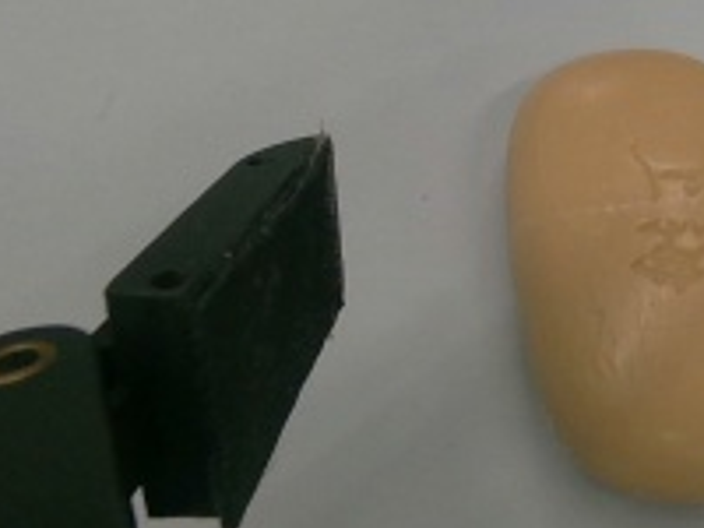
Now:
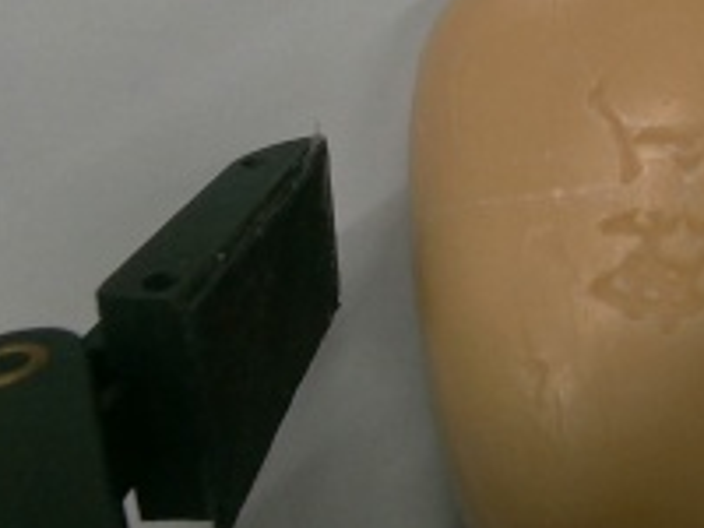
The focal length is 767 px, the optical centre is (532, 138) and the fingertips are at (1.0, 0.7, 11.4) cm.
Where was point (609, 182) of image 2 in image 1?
[642, 201]
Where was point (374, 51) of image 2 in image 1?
[470, 128]
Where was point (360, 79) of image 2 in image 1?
[460, 147]
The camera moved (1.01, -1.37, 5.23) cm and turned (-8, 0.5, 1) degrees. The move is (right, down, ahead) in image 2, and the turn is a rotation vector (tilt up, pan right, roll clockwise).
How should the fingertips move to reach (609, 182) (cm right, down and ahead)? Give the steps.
Same point in image 1: (642, 201)
Lens distortion: small
Without the rotation = (642, 201) rotated by (8, -0.5, -1) degrees = (635, 92)
Disparity in y = 92 − 182 = -90 px
Pixels from centre = 92 − 138 = -46 px
Depth = (focal length × move down − pixels from centre × move ahead) / disparity = (767 × (-1.37) − (-46) × 5.23) / (-90) = (-1050.79 − (-240.58)) / (-90) = -810.21 / (-90) = 9.0 cm
Right of the camera = (x − centre x) × depth / focal length = (609 − 532) × 9.0 / 767 = 0.9 cm
Down from the camera = (y − centre y) × depth / focal length = (182 − 138) × 9.0 / 767 = 0.5 cm
From the fingertips = (right, down, depth) − fingertips = (0.9, 0.5, 9.0) − (1.0, 0.7, 11.4) = (-0.1, -0.2, -2.4) cm
Would closing now pinch that exact spot? yes
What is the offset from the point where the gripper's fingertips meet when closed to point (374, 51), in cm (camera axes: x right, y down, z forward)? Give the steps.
Same point in image 1: (470, 128)
Lens distortion: small
Without the rotation = (470, 128) rotated by (8, -0.5, -1) degrees = (461, 21)
Disparity in x = 461 − 374 = 87 px
Pixels from centre = 461 − 532 = -71 px
Depth = (focal length × move right − pixels from centre × move ahead) / disparity = (767 × 1.01 − (-71) × 5.23) / 87 = (774.67 − (-371.33)) / 87 = 1146 / 87 = 13.2 cm
Right of the camera = (x − centre x) × depth / focal length = (374 − 532) × 13.2 / 767 = -2.7 cm
Down from the camera = (y − centre y) × depth / focal length = (51 − 138) × 13.2 / 767 = -1.5 cm
From the fingertips = (right, down, depth) − fingertips = (-2.7, -1.5, 13.2) − (1.0, 0.7, 11.4) = (-3.7, -2.2, 1.8) cm
Would closing now pinch that exact spot? no
